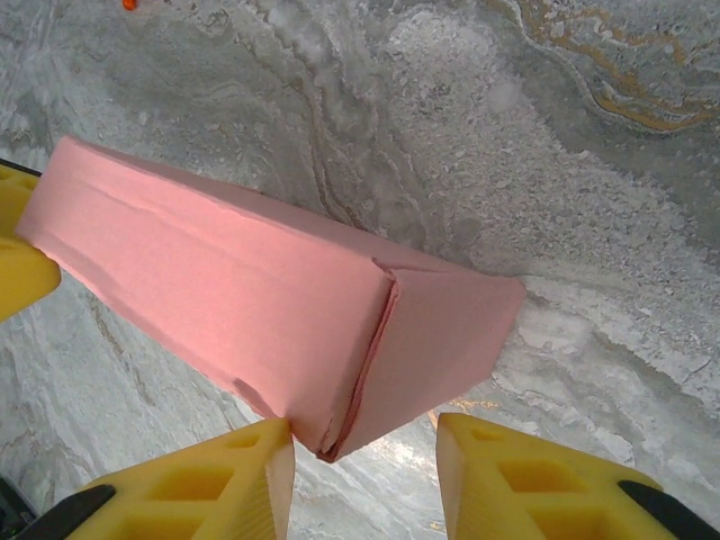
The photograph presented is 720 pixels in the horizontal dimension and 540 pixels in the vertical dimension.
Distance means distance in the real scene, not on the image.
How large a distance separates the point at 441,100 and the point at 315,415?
14.9 cm

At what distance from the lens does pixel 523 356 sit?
6.59 inches

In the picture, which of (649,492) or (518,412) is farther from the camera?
(518,412)

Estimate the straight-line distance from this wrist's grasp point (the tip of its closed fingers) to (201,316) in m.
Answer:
0.049

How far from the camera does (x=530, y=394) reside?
0.166 meters

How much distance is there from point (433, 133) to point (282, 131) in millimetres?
91

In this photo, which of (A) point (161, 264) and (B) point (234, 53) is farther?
(B) point (234, 53)

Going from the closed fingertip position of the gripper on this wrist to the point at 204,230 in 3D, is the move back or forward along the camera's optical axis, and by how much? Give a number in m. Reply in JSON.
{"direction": "forward", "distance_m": 0.019}

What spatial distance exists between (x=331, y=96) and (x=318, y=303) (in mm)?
161

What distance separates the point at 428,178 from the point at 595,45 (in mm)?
77

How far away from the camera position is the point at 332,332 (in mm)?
88

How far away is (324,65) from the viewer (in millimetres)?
224

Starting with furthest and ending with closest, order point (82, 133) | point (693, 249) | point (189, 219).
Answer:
point (82, 133) > point (693, 249) > point (189, 219)

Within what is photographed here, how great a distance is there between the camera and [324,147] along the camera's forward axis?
0.732 feet

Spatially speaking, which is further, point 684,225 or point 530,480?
point 684,225

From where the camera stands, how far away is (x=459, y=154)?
18.3 cm

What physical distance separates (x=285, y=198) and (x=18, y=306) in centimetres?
12.7

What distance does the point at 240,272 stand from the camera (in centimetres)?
10.4

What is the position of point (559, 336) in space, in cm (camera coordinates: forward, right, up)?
(16.0, 7.3, -2.4)

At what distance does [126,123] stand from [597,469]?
0.369 m

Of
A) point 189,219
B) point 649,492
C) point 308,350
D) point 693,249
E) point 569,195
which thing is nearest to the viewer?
point 649,492

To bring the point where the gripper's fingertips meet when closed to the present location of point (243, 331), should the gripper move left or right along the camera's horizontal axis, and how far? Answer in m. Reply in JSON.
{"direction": "left", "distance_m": 0.028}

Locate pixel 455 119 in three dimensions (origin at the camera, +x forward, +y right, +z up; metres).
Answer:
(0.184, 0.039, 0.063)

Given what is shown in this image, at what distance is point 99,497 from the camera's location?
2.44 inches

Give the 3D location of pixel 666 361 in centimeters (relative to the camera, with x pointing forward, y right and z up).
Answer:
(14.2, 10.0, -3.0)

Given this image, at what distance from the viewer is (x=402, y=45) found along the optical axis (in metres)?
0.199

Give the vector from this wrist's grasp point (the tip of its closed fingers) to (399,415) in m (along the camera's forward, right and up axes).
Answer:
(0.017, 0.009, -0.001)
